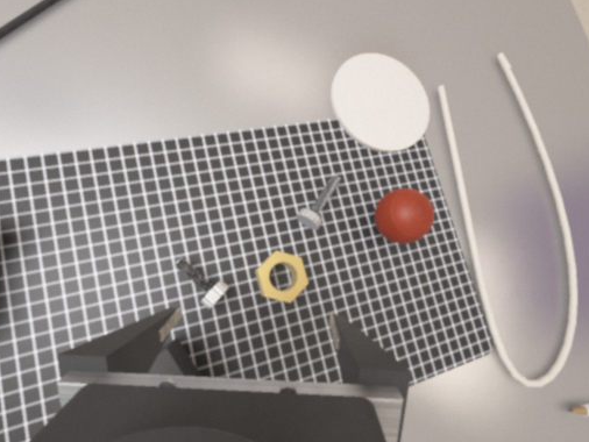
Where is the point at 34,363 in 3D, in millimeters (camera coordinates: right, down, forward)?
(-158, 87, 163)

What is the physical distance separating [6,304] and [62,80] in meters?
0.16

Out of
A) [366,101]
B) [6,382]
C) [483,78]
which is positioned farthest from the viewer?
[483,78]

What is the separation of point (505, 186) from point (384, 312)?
0.18m

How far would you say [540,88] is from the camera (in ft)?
1.08

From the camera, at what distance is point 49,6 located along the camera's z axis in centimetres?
21.5

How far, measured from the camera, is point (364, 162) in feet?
0.83

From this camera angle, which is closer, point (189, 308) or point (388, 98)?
point (189, 308)

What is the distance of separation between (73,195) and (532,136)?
0.42 metres

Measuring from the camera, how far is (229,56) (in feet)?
0.80

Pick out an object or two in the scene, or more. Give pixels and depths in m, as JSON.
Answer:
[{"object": "bolt", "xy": [197, 278], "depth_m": 0.186}, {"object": "ball", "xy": [404, 215], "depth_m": 0.205}, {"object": "coaster", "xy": [380, 102], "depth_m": 0.266}, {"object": "nut", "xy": [295, 272], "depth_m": 0.204}]

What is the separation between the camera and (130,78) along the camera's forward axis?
219 millimetres

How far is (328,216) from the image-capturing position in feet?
0.76

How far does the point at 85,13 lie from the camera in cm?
22.2

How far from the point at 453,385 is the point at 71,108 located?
1.173 feet

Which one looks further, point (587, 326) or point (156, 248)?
point (587, 326)

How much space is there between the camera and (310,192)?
23.4 cm

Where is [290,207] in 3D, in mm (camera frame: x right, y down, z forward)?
(-3, -10, 227)
